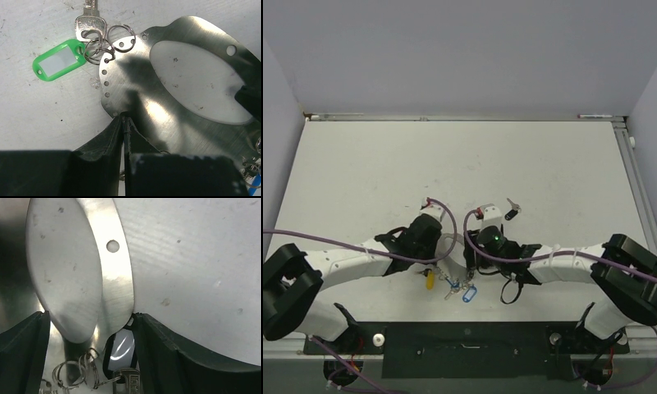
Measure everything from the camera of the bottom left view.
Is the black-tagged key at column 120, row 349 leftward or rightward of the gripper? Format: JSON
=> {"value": "right"}
